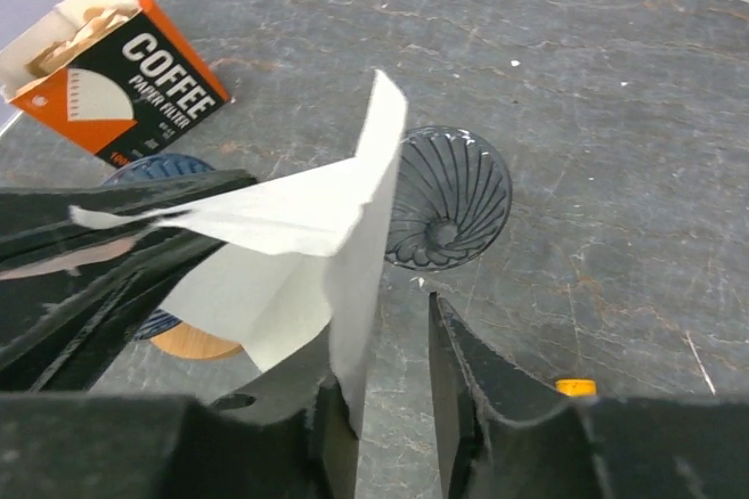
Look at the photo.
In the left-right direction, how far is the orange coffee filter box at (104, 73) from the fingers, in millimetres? left 251
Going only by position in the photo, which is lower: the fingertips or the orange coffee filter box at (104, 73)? the fingertips
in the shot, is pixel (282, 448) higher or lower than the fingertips lower
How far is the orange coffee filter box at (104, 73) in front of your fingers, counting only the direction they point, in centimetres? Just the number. 29.8
